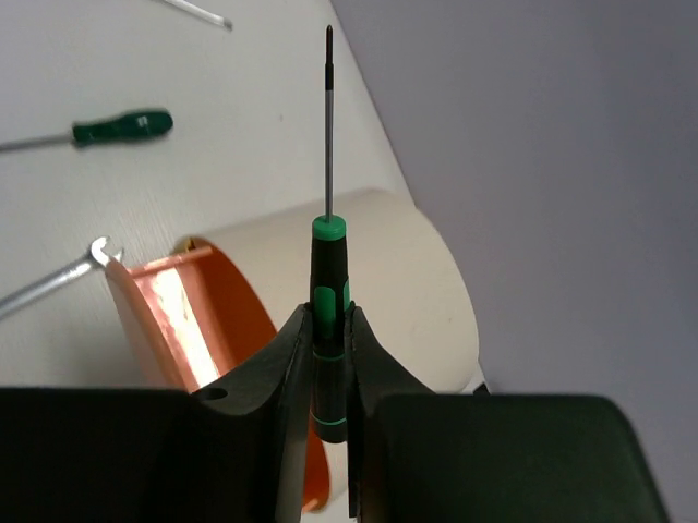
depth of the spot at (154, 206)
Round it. 47 centimetres
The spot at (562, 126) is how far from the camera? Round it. 47 centimetres
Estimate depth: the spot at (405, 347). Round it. 30 centimetres
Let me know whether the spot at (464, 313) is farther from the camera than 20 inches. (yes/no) no
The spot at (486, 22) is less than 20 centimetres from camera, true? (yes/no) no
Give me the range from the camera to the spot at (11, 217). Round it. 40 centimetres
